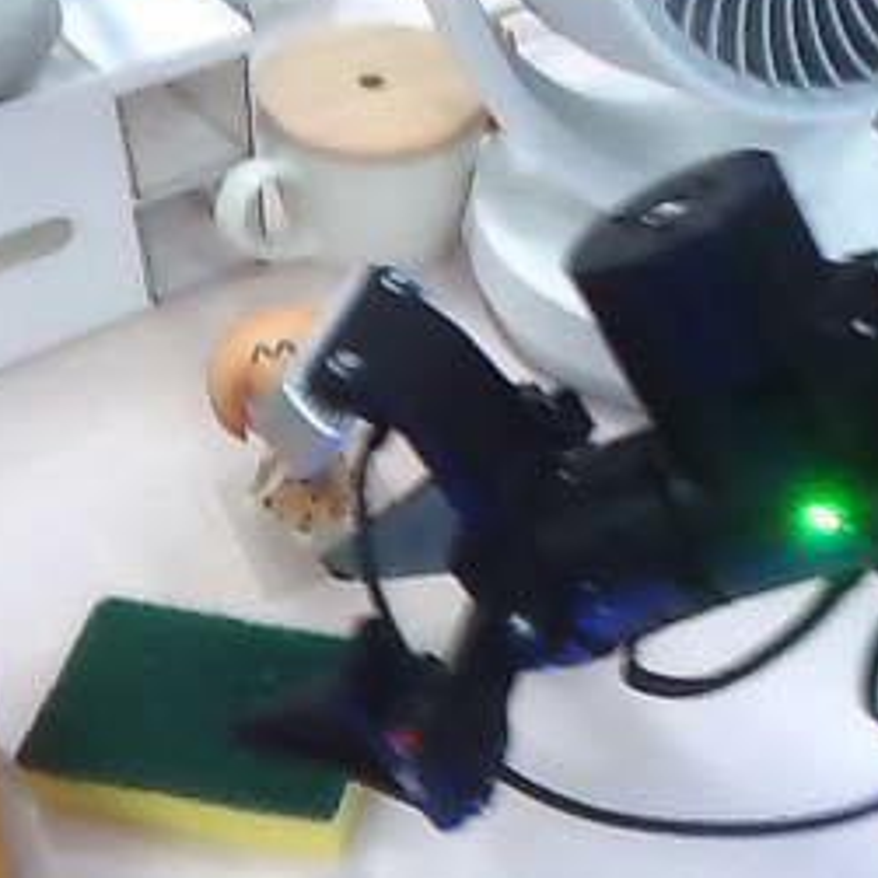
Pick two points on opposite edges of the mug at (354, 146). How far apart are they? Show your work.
Actual span ≈ 9.4 cm
Opposite edges: (257, 146), (477, 146)
Span in the image = 477 - 257 = 220 px
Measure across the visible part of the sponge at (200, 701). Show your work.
Actual span ≈ 7.2 cm
Opposite edges: (177, 829), (217, 616)
Span in the image = sqrt((217 - 177)^2 + (829 - 616)^2) = 217 px
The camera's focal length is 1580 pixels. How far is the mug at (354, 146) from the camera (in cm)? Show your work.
Distance = focal length * actual span / span in the image = 1580 * 9.4 / 220 = 67.5 cm
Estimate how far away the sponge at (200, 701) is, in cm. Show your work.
Distance = focal length * actual span / span in the image = 1580 * 7.2 / 217 = 52.4 cm
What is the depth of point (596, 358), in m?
0.66
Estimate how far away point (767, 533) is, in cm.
41.0
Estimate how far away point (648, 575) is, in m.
0.43
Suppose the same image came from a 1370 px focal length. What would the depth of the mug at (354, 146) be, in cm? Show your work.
Distance = focal length * actual span / span in the image = 1370 * 9.4 / 220 = 58.5 cm
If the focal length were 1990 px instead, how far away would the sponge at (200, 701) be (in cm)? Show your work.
Distance = focal length * actual span / span in the image = 1990 * 7.2 / 217 = 66.0 cm
